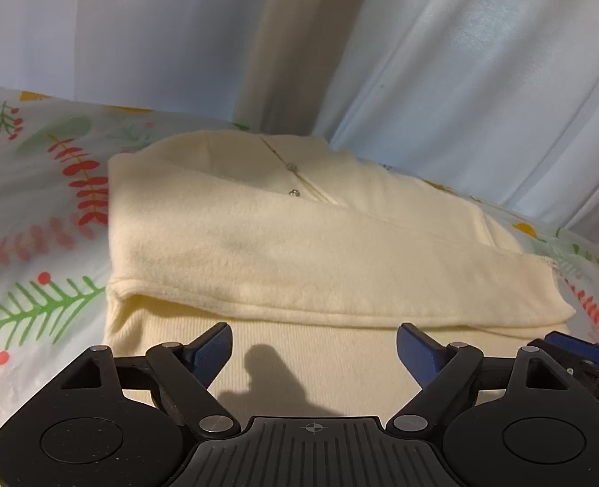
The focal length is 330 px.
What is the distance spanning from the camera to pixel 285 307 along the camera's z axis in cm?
19.3

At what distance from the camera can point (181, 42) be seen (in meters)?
0.29

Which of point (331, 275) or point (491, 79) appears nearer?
point (331, 275)

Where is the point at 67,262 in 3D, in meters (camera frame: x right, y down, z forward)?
(-0.151, 0.012, 0.175)

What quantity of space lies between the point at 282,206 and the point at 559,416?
21.9cm

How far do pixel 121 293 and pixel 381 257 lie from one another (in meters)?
0.18

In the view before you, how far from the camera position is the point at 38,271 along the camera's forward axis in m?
0.16

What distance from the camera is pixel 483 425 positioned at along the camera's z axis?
53mm

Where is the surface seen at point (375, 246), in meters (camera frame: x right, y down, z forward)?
(0.059, 0.002, 0.250)

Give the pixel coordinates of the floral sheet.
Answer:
(26, 204)

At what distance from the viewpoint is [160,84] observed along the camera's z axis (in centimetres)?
32.3

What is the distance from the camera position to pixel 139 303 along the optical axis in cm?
16.8

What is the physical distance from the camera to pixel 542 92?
33.0 centimetres

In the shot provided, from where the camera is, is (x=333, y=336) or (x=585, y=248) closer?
(x=333, y=336)

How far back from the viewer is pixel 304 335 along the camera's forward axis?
19.3 cm

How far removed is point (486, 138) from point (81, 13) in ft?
1.79

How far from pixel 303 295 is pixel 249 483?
15.5 cm

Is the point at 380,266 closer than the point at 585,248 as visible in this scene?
Yes
